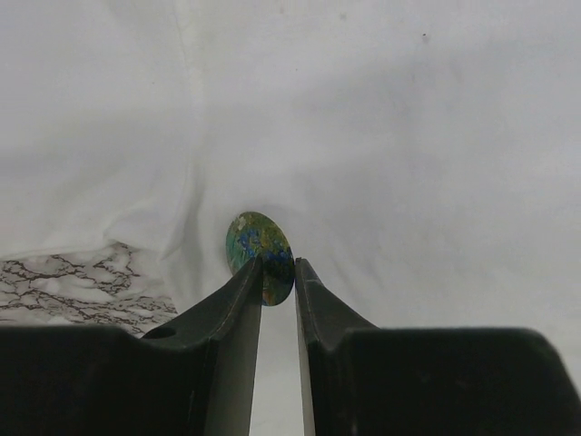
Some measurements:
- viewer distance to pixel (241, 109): 6 in
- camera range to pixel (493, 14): 6 in
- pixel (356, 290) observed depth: 7 in
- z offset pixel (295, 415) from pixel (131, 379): 6 in
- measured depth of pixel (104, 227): 7 in
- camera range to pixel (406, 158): 6 in
